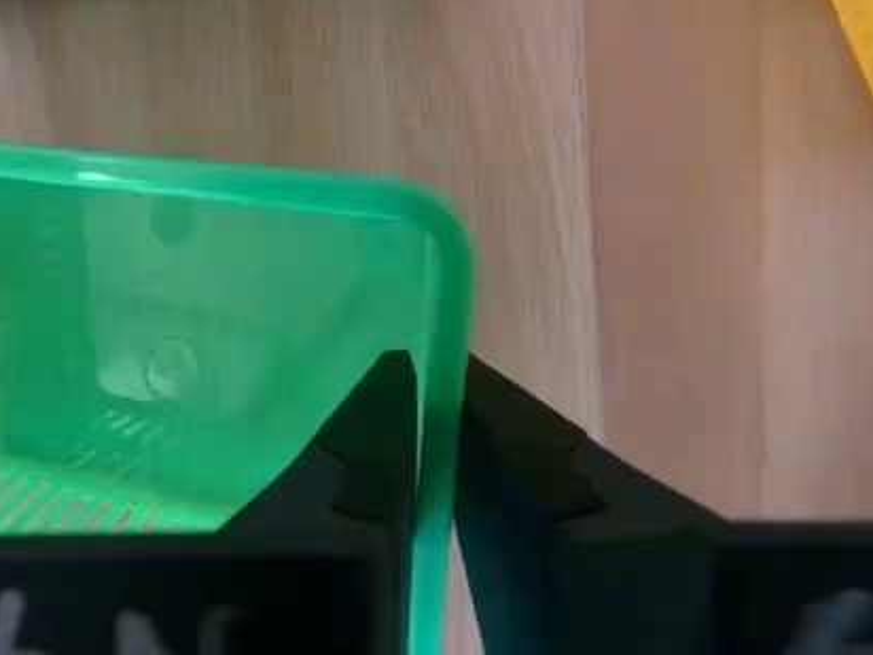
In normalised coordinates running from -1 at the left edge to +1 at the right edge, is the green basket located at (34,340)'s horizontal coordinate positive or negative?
negative
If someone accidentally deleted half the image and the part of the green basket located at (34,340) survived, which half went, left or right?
right
